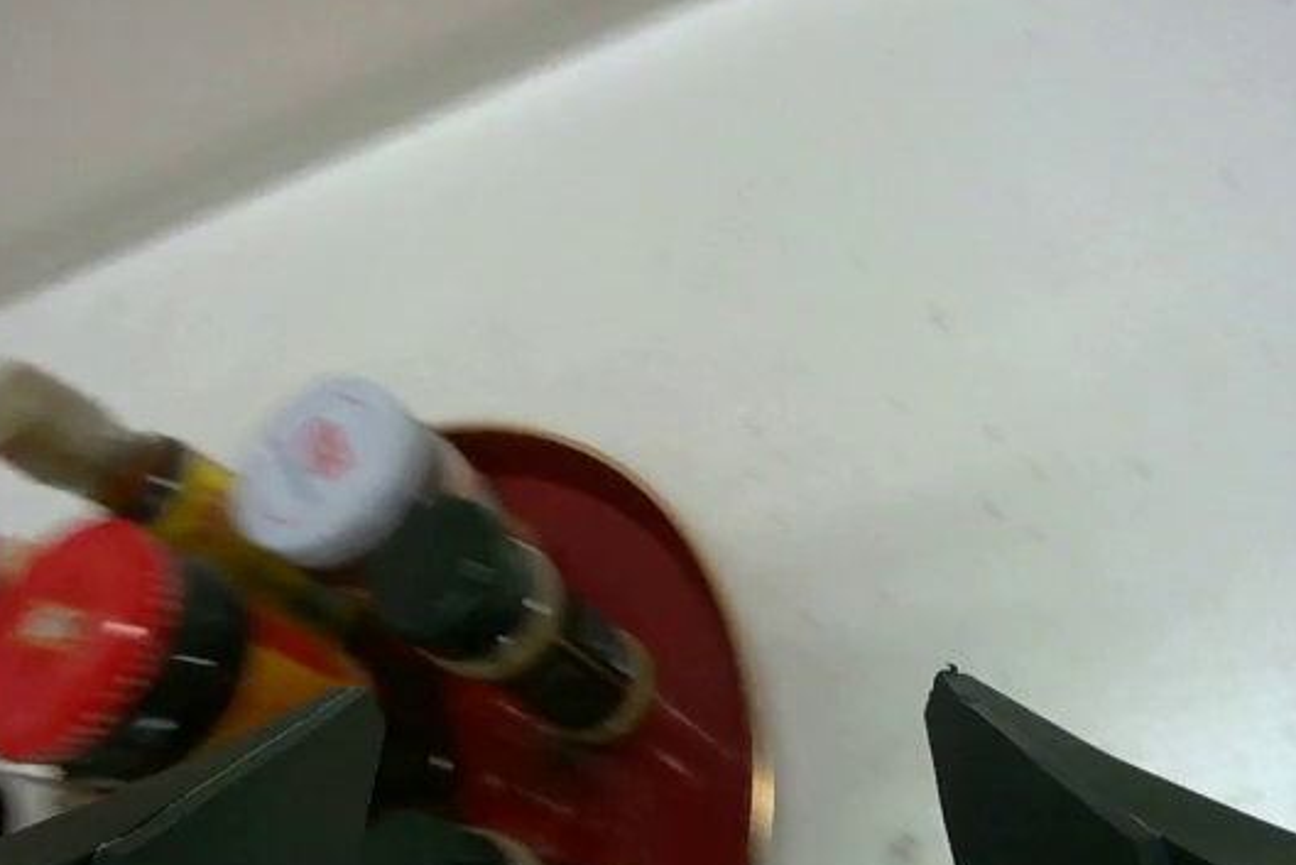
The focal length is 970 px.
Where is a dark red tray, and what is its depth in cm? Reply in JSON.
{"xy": [665, 812], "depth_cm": 30.6}
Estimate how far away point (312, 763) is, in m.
0.12
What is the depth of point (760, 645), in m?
0.32
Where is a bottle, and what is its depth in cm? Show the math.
Pixel: (121, 660)
Edges: (56, 765), (225, 577)
Size in pixels = sqrt((225 - 56)^2 + (765 - 577)^2) = 253 px
Physical size: about 6.1 cm
Depth = focal length * physical size / size in pixels = 970 * 6.1 / 253 = 23.4 cm
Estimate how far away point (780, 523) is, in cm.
33.7
